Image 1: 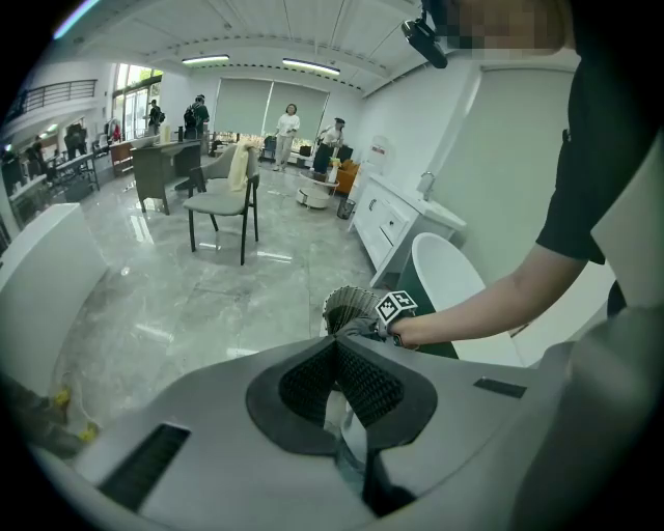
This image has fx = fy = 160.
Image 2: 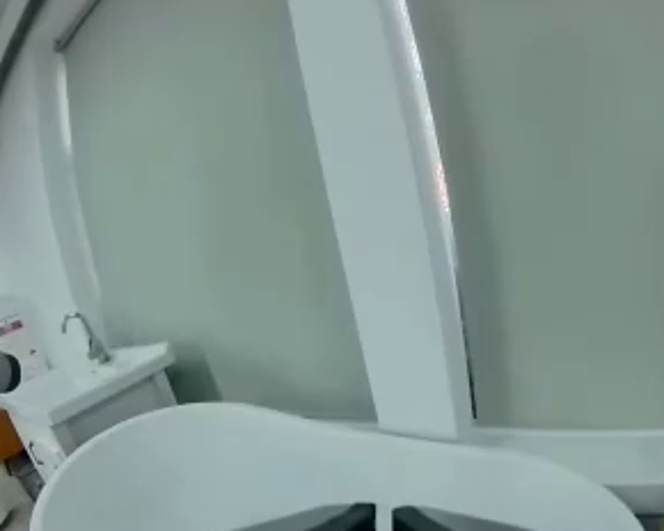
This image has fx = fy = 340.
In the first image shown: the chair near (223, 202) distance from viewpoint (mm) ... 906
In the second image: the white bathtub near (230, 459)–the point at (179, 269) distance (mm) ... 782
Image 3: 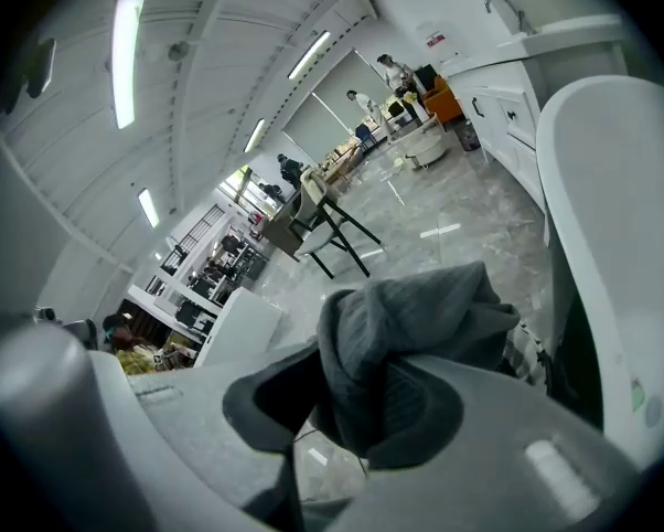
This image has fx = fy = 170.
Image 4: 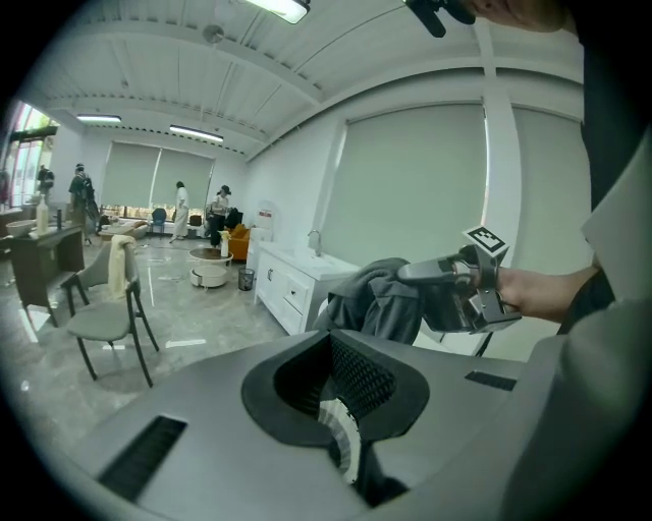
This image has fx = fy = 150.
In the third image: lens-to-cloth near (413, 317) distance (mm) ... 87
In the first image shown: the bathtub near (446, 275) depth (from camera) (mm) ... 953
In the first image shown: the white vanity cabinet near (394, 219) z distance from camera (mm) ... 1188
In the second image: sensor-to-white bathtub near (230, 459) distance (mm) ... 982
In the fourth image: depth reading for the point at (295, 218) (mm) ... 2109
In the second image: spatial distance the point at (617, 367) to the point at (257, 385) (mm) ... 1211
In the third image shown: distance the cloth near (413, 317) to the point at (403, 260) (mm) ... 1097
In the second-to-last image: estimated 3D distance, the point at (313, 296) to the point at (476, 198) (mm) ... 1626
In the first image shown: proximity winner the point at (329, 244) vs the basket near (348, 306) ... basket near (348, 306)
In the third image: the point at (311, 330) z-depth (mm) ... 1366
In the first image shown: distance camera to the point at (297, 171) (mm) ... 4004
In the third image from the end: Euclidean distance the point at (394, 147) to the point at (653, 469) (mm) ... 974
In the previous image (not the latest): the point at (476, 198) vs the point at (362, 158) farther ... point at (362, 158)
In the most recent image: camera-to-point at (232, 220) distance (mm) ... 3876
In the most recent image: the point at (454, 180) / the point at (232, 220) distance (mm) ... 4692
